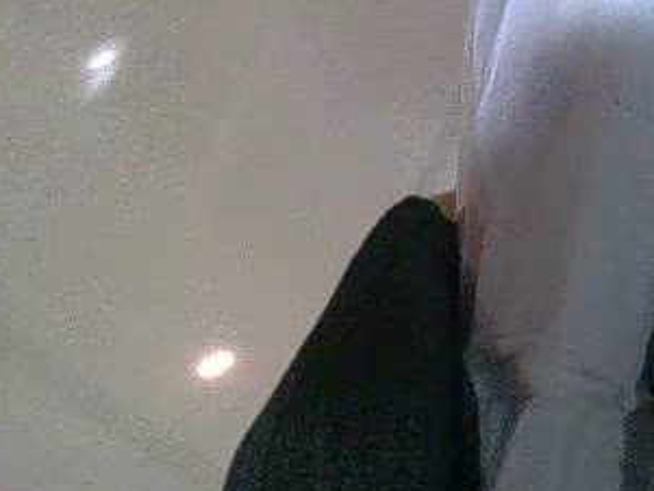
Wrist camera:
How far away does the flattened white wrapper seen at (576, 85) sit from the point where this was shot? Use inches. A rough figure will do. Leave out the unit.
3
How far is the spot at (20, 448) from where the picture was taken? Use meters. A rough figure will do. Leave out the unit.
0.86
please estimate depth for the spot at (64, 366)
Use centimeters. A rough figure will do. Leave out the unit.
85
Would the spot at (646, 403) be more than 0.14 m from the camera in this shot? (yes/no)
no
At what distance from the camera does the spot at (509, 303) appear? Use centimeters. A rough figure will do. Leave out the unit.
7
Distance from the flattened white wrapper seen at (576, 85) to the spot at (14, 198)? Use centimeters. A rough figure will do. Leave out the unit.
87
